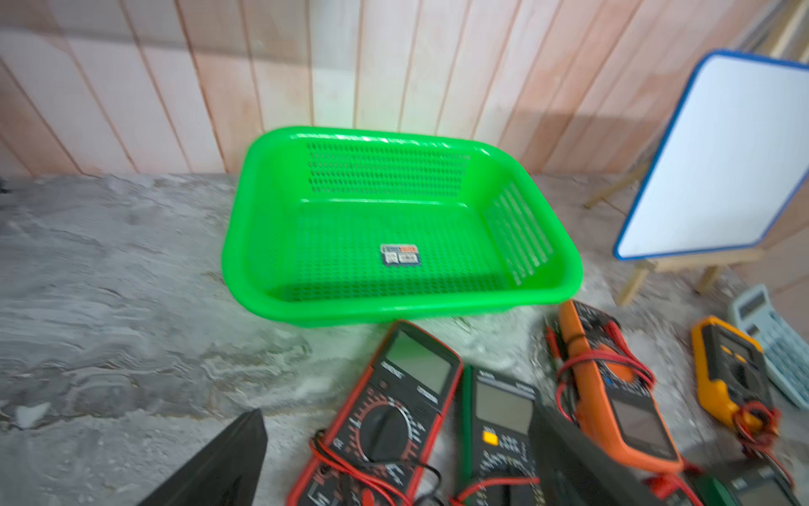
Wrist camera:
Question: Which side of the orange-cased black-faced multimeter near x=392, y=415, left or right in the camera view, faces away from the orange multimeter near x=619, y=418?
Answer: left

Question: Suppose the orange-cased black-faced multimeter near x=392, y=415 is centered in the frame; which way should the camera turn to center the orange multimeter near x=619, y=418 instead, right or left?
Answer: right

